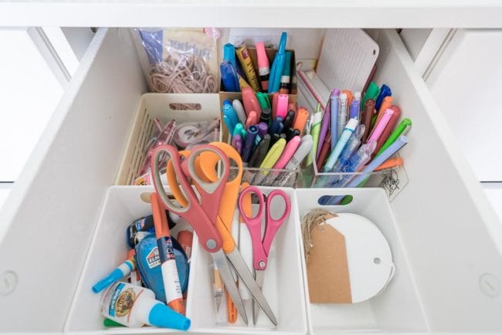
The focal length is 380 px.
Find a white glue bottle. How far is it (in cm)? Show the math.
Location: (139, 308)
Endpoints: (103, 296), (189, 324)
Span in pixels = √((189 − 103)² + (324 − 296)²) = 90 px
Actual span ≈ 9.4 cm
Depth = focal length × actual span ÷ span in pixels = 380 × 9.4 ÷ 90 = 39.7 cm
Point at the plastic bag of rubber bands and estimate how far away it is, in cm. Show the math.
Location: (179, 59)
Endpoints: (136, 45), (217, 70)
Span in pixels = √((217 − 136)² + (70 − 45)²) = 85 px
Actual span ≈ 12.3 cm
Depth = focal length × actual span ÷ span in pixels = 380 × 12.3 ÷ 85 = 55.0 cm
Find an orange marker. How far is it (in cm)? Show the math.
Location: (167, 258)
Endpoints: (154, 193), (178, 312)
Span in pixels = √((178 − 154)² + (312 − 193)²) = 121 px
Actual span ≈ 13.3 cm
Depth = focal length × actual span ÷ span in pixels = 380 × 13.3 ÷ 121 = 41.8 cm
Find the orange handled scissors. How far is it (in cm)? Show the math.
Location: (208, 212)
Endpoints: (171, 146), (275, 323)
Span in pixels = √((275 − 171)² + (323 − 146)²) = 205 px
Actual span ≈ 20.4 cm
Depth = focal length × actual span ÷ span in pixels = 380 × 20.4 ÷ 205 = 37.8 cm
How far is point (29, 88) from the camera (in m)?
0.433
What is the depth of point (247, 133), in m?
0.422
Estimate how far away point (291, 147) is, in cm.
42.7
